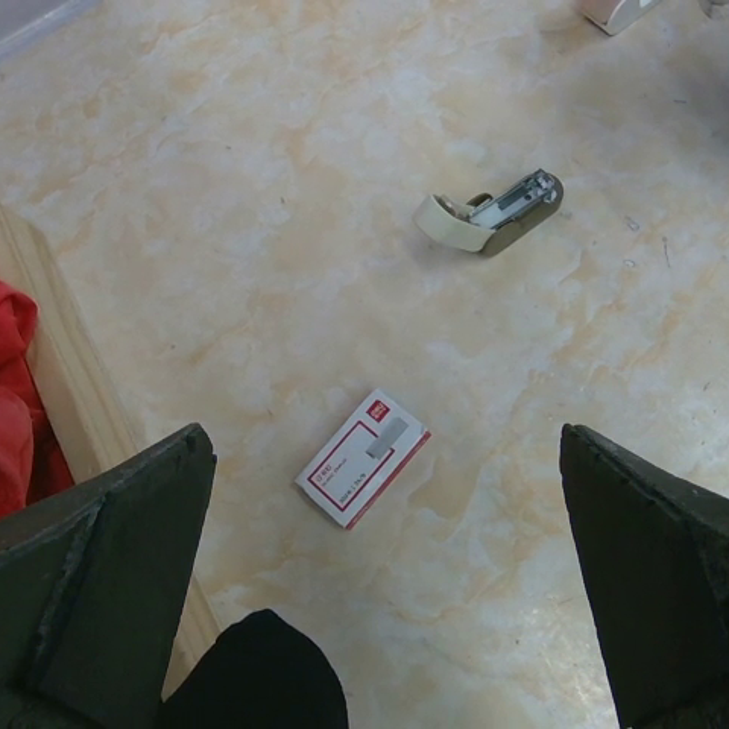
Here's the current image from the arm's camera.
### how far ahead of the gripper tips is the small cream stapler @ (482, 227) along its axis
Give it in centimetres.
Around 18 centimetres.

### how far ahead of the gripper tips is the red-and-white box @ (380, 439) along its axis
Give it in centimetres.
Around 9 centimetres.

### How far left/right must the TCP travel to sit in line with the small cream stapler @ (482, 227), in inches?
2 inches right.

